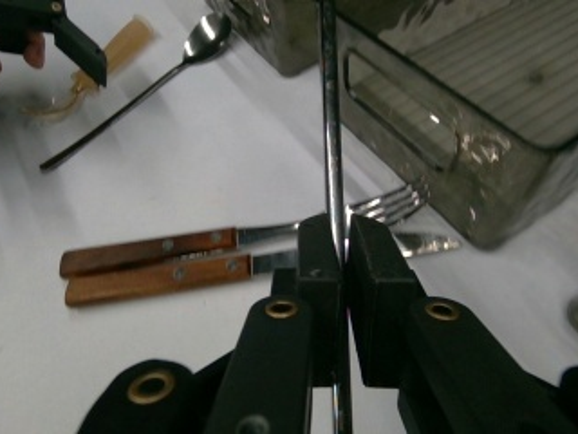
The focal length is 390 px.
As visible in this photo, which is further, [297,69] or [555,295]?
[297,69]

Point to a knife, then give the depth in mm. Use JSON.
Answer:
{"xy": [161, 275], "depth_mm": 202}

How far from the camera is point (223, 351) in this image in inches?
7.36

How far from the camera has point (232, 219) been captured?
8.99 inches

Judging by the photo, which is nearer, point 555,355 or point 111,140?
point 555,355

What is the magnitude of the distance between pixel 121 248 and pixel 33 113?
176 millimetres

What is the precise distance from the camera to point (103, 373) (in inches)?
7.44

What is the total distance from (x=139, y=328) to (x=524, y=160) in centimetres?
18.9

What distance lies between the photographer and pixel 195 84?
30.5 cm

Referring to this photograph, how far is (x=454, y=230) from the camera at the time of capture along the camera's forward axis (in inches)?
8.09

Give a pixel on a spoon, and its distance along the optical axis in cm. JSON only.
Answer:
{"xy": [205, 38], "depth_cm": 31.4}

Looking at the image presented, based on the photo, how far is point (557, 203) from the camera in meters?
0.20

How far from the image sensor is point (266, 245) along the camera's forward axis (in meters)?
0.21

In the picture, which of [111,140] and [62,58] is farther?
[62,58]

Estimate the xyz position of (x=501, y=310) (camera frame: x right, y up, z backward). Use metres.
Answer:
(0.100, -0.044, -0.181)

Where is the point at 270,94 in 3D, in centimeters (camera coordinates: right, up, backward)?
(-1.4, 8.9, -28.6)

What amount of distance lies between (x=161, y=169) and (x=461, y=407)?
24.1 cm

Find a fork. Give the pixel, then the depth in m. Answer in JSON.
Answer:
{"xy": [387, 203], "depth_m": 0.215}

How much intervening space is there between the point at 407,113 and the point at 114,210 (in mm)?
182

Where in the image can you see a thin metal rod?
[329, 118]

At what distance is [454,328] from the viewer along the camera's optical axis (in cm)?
6.3
